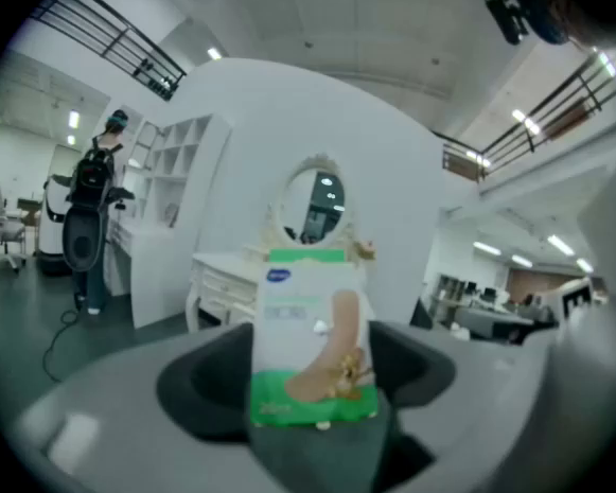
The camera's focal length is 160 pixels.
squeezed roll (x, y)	no squeezed roll in view
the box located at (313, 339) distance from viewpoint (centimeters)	8.0
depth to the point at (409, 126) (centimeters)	95.9
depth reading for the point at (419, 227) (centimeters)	95.0
